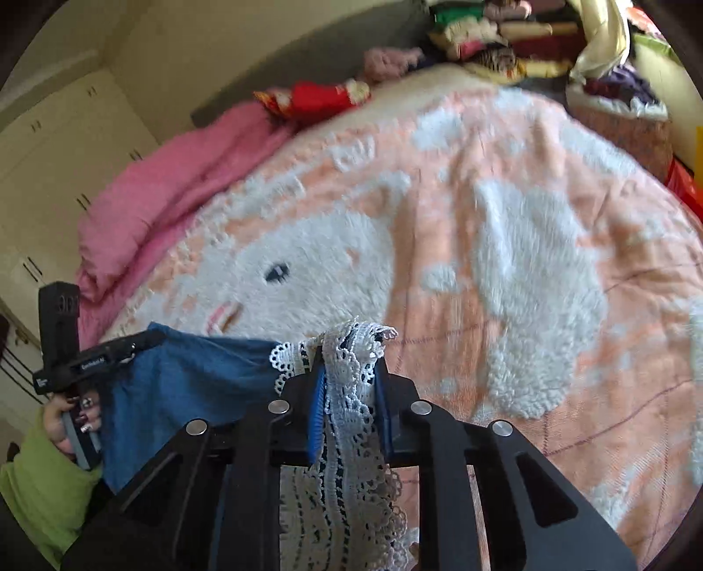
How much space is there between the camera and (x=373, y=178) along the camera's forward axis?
0.312 metres

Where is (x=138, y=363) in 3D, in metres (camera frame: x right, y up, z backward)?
(-0.225, -0.080, -0.215)

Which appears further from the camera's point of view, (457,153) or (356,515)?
(457,153)

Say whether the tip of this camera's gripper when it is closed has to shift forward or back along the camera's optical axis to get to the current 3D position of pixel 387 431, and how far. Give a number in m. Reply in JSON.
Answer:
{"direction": "back", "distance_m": 0.059}

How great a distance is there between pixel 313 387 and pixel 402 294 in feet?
0.312

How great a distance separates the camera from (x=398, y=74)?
1.097 m

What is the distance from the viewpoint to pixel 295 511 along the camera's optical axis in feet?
0.282

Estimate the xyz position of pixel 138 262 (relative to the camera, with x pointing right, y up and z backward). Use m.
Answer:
(-0.608, 0.077, -0.602)

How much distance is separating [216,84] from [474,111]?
2398 mm

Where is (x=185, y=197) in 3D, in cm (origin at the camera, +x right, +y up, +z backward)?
(-48.6, 27.2, -66.6)

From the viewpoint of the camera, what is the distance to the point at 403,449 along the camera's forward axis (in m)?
0.064

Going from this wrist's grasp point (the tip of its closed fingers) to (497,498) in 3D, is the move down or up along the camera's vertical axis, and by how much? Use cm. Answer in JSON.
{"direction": "down", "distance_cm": 1.8}

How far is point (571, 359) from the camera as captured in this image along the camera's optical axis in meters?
0.095

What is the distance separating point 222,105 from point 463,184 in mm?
2427

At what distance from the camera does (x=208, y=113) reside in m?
1.786

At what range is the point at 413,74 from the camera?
41.64 inches

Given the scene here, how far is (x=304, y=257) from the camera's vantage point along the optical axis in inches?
10.39

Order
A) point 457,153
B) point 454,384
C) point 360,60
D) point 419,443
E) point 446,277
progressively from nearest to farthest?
point 419,443 → point 454,384 → point 446,277 → point 457,153 → point 360,60

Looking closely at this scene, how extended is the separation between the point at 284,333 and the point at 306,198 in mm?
230

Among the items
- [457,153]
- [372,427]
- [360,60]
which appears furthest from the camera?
[360,60]

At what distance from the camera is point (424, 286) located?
16.1 centimetres

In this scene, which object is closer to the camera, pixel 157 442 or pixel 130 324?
pixel 157 442

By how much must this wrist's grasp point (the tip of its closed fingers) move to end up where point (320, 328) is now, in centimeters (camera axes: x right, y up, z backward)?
(-2.1, 0.9, -5.2)

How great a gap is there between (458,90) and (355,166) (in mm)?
468

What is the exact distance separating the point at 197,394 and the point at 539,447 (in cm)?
22.6

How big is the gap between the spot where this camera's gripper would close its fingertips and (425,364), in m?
0.039
